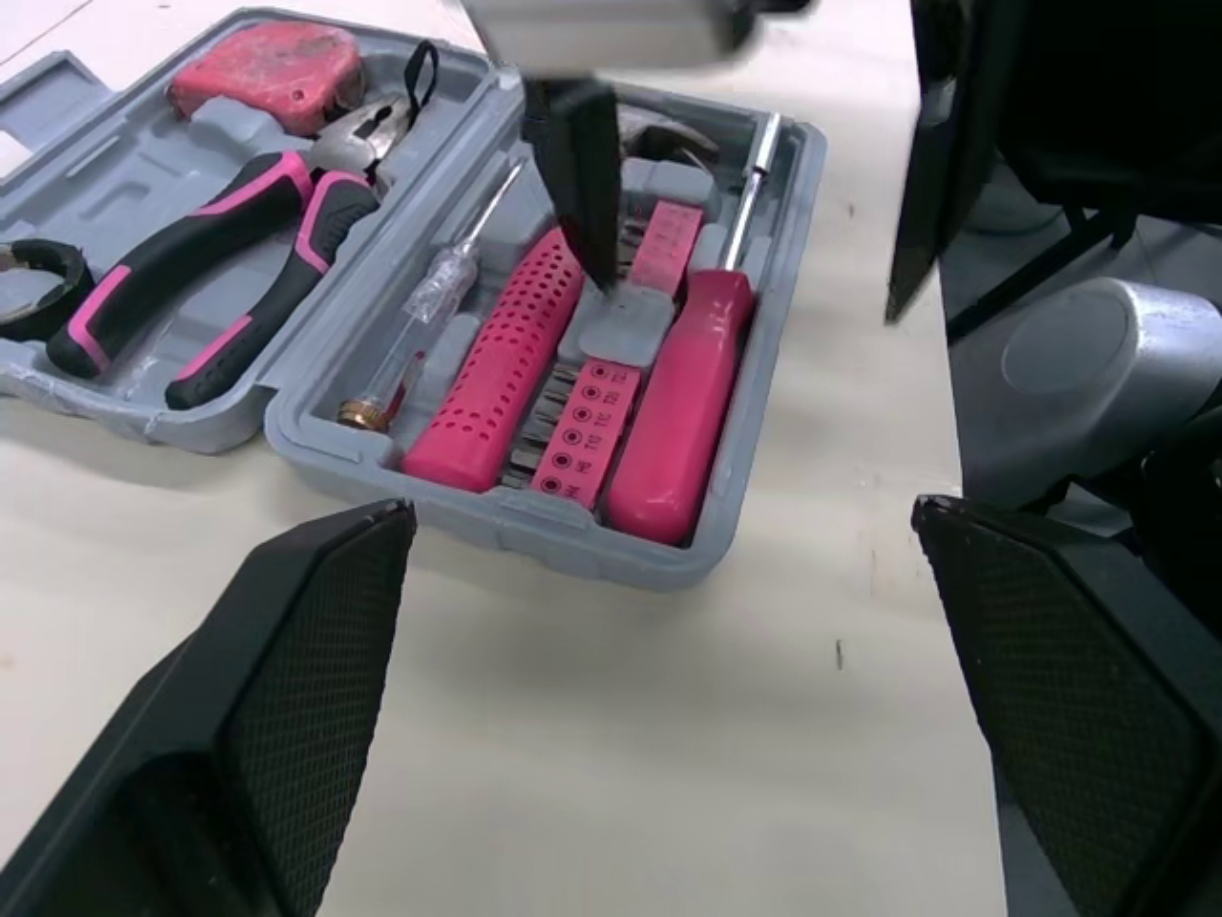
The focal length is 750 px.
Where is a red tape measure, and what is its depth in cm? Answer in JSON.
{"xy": [268, 75], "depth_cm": 27.3}
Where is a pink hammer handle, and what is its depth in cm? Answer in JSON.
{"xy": [505, 352], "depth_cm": 20.1}
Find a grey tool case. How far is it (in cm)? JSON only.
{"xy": [501, 520], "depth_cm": 16.9}
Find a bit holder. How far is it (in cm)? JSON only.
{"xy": [606, 392], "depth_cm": 19.9}
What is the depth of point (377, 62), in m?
0.294
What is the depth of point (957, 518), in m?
0.092
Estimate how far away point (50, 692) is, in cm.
16.1
